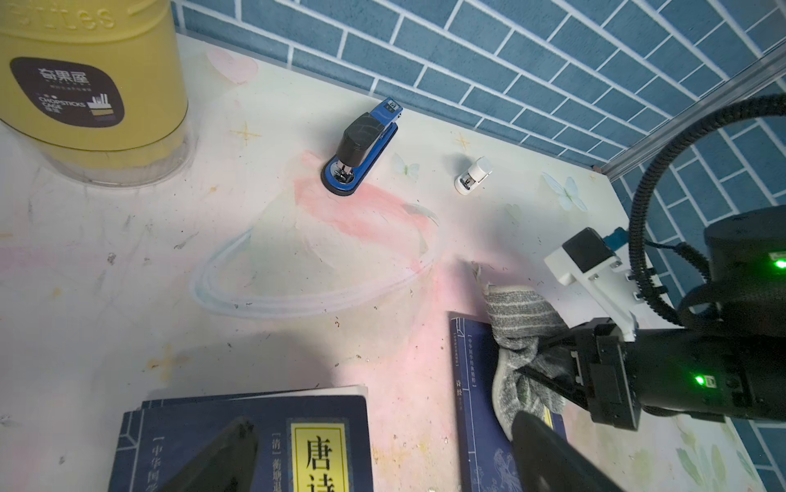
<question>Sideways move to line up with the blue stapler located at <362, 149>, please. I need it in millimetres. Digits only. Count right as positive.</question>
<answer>-22</answer>
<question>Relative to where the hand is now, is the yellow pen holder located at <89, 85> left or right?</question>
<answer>left</answer>
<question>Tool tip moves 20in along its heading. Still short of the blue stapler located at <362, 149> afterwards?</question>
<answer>no</answer>
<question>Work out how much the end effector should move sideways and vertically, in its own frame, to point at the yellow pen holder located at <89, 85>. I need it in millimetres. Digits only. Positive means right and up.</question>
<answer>(-160, 101)</answer>
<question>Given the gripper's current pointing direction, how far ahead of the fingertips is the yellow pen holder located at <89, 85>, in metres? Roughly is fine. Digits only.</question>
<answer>0.11</answer>
